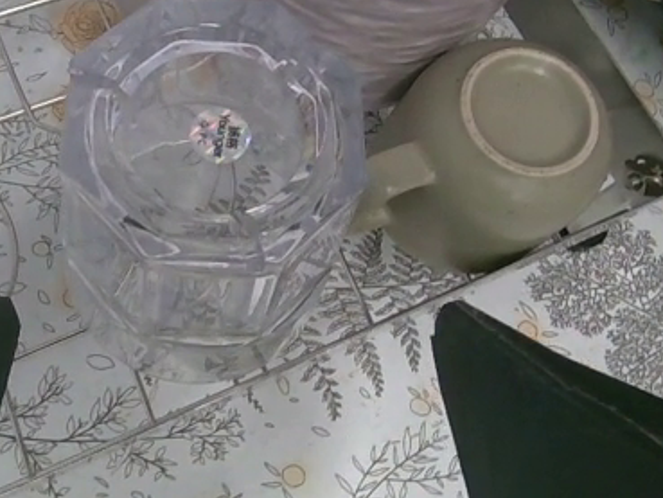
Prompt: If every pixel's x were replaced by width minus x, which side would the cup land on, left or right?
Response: Left.

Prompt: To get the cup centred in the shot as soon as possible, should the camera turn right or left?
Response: Right.

